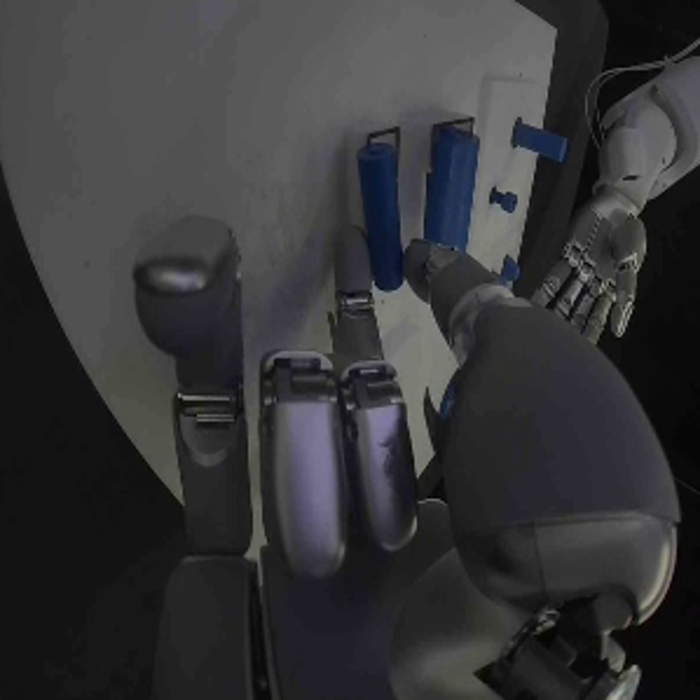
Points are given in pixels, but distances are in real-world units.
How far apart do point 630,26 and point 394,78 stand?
46.65 inches

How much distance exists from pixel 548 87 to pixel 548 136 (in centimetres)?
12.3

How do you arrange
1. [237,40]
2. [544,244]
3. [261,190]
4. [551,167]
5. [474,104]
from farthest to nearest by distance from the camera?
[544,244]
[551,167]
[474,104]
[261,190]
[237,40]

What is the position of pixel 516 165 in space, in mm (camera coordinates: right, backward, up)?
(146, -234, 135)

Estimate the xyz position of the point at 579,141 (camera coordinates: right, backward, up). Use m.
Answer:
(0.388, -0.395, 0.294)

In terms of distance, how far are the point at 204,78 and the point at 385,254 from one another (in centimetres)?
8.8

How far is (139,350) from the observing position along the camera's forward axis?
0.098m

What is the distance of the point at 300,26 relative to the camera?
8.8 centimetres

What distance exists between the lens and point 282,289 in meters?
0.133

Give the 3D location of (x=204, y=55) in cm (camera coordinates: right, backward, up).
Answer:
(-4.8, -7.5, 6.9)

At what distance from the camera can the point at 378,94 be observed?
0.400 ft

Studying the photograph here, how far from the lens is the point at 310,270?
0.458 feet

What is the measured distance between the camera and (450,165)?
13.1cm

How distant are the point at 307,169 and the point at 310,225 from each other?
0.019 meters

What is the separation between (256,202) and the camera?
10.9 centimetres

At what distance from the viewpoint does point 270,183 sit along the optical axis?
0.361 ft

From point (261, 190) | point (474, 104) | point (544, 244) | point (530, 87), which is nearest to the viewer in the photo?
point (261, 190)

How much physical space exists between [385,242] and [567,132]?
1.365ft

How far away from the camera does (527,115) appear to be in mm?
216

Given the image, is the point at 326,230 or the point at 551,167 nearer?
the point at 326,230

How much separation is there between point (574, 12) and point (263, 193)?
408mm

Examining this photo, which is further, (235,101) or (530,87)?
(530,87)

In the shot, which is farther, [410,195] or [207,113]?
[410,195]
